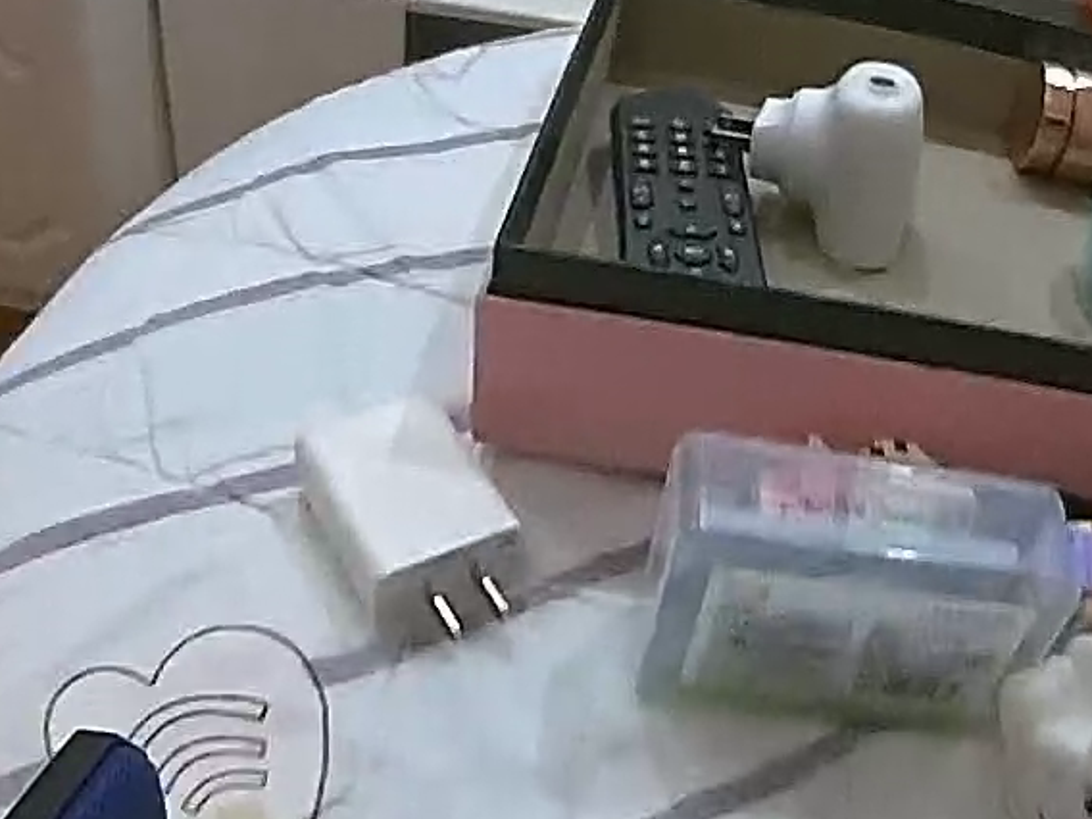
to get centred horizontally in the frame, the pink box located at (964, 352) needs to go left.
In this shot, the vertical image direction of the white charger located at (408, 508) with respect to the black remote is down.
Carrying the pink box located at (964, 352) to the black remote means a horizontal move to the left in the frame.
